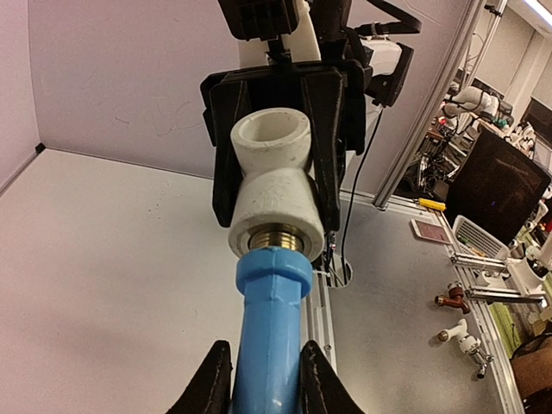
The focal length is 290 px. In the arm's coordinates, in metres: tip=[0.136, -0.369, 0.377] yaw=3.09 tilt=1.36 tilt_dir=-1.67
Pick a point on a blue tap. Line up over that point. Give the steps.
Blue tap: pixel (274, 341)
Spot straight below the gripper: (269, 350)
Gap right in the image ≈ -0.003 m
Gap up in the image ≈ -0.005 m (measured parallel to the ground, though from here the point appears above the landing spot)
Image right, in the arm's axes = (cos(yaw), sin(yaw)) = (cos(3.09), sin(3.09)) = (-0.999, 0.052)
Image up, in the arm's axes = (-sin(yaw), cos(yaw)) = (-0.052, -0.999)
Move = gap right × image right + gap up × image up = -0.003 × (-0.999, 0.052) + (-0.005) × (-0.052, -0.999) = (0.003, 0.005) m
Target = tip + move = (0.136, -0.369) + (0.003, 0.005) = (0.139, -0.364) m
Length of the move = √(0.003² + 0.005²) = 0.006 m
Lined up before moving (within 0.02 m)? 0.006 < 0.02, so yes
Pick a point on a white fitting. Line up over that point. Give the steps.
White fitting: pixel (272, 198)
Spot straight below the gripper: (269, 350)
Gap right in the image ≈ -0.007 m
Gap up in the image ≈ 0.042 m
Image right, in the arm's axes = (cos(yaw), sin(yaw)) = (cos(3.09), sin(3.09)) = (-0.999, 0.052)
Image up, in the arm's axes = (-sin(yaw), cos(yaw)) = (-0.052, -0.999)
Move = gap right × image right + gap up × image up = -0.007 × (-0.999, 0.052) + 0.042 × (-0.052, -0.999) = (0.005, -0.042) m
Target = tip + move = (0.136, -0.369) + (0.005, -0.042) = (0.141, -0.411) m
Length of the move = √(0.005² + (-0.042)²) = 0.042 m
Lined up before moving (within 0.02 m)? 0.042 ≥ 0.02, so no
